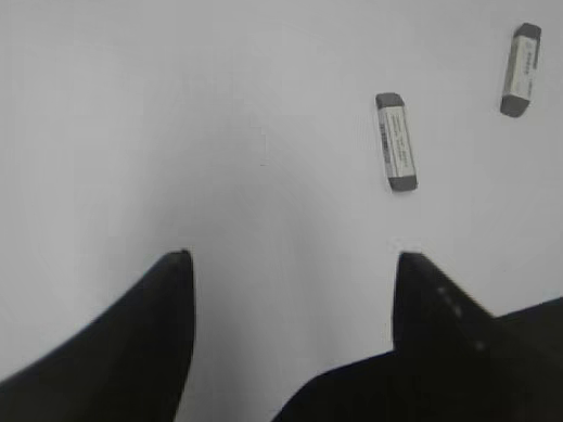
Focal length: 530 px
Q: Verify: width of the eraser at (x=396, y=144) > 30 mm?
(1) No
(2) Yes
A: (1) No
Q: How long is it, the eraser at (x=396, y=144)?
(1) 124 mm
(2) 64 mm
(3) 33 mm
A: (2) 64 mm
